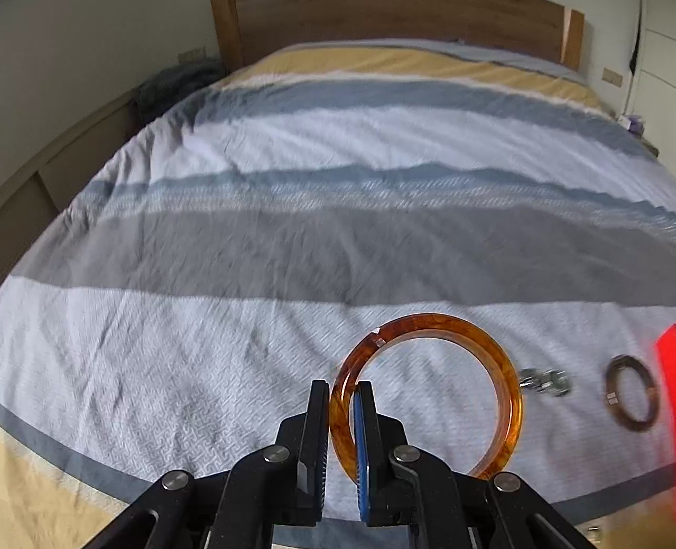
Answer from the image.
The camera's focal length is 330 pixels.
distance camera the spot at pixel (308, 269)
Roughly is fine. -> ~33 centimeters
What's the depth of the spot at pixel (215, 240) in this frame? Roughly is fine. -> ~37 centimeters
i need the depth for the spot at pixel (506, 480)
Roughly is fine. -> ~6 centimeters
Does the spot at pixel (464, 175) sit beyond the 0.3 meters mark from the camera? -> yes
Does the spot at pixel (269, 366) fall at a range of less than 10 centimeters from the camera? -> no
